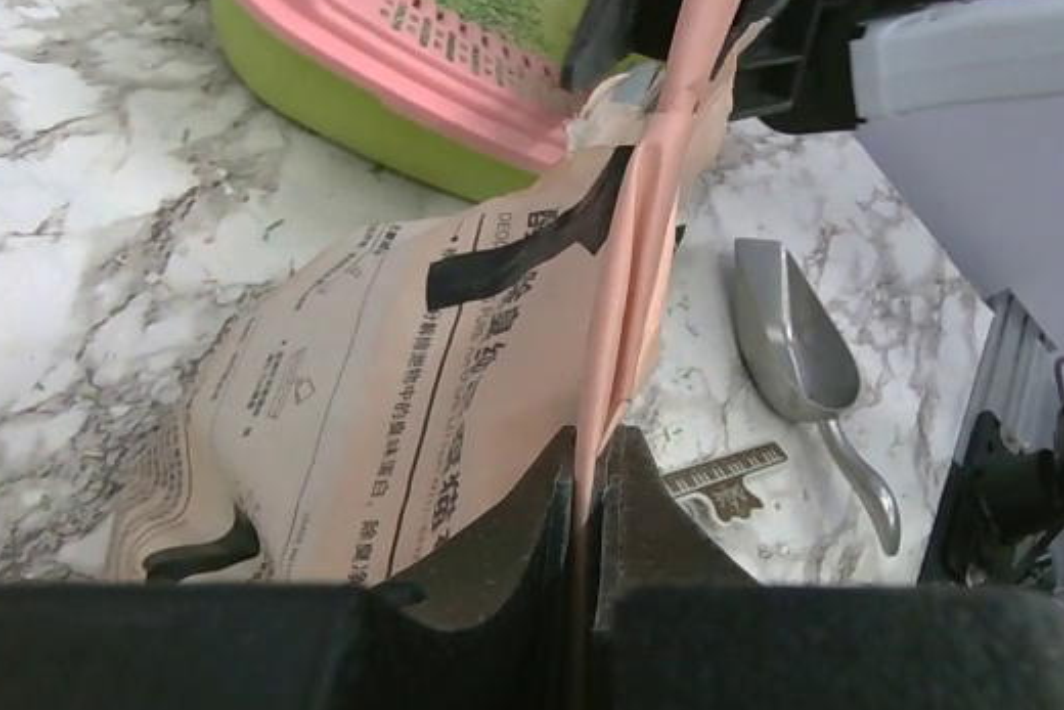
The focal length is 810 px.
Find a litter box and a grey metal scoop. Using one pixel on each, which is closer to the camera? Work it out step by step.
Litter box: pixel (406, 62), depth ≈ 35.1 cm
Grey metal scoop: pixel (796, 355), depth ≈ 55.9 cm
Depths: 35.1 < 55.9
Closer: litter box
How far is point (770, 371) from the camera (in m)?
0.534
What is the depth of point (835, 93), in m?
0.456
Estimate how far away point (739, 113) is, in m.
0.370
